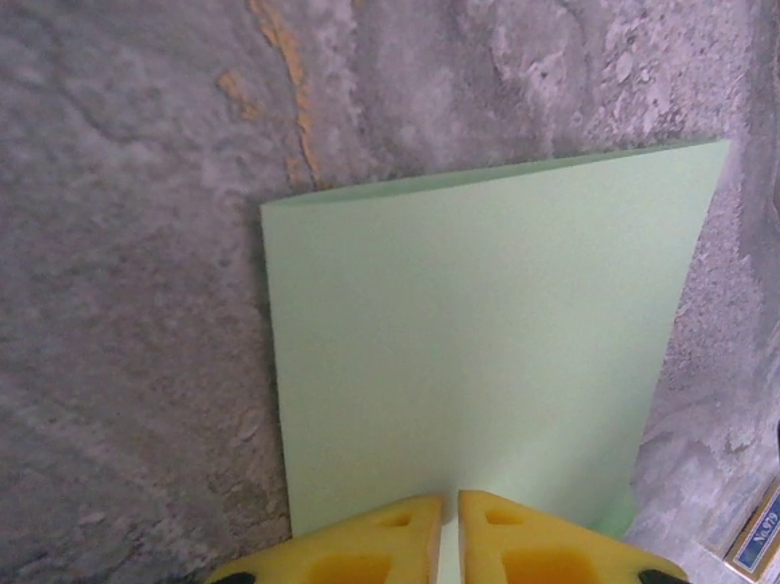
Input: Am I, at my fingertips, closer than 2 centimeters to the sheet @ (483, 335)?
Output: no
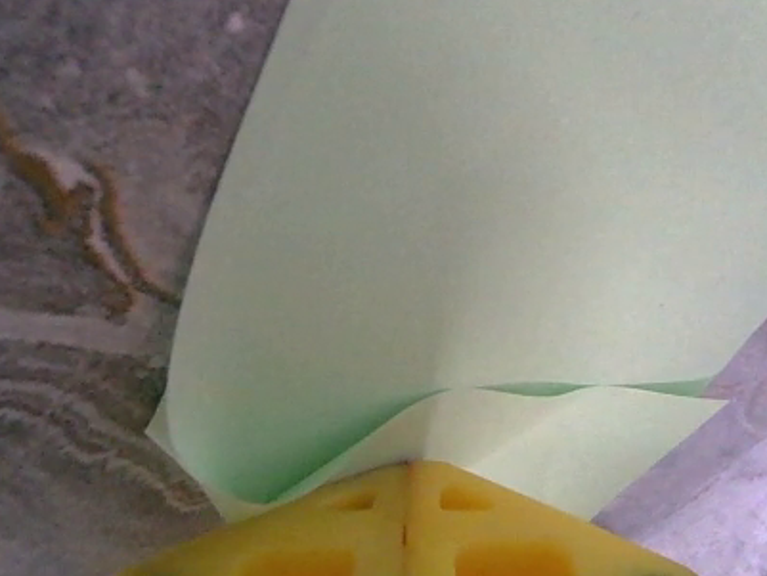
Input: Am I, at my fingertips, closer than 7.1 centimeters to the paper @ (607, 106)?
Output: yes
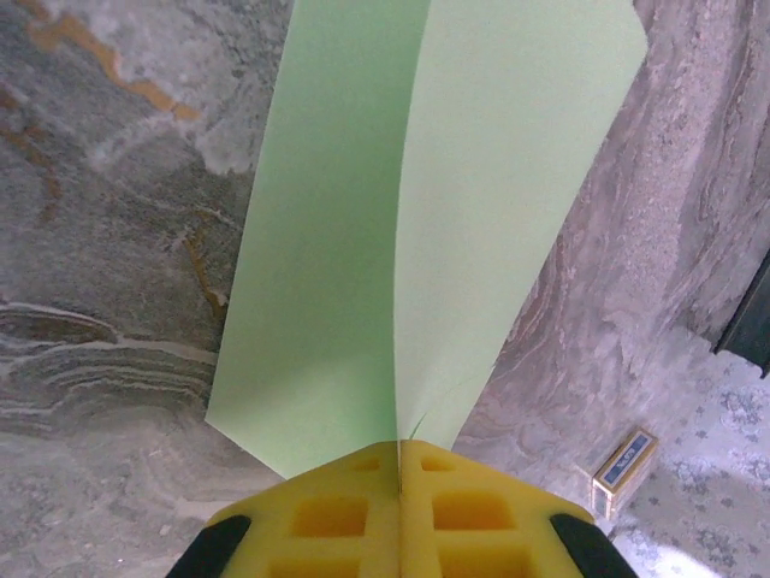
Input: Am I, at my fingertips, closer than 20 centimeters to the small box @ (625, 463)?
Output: no
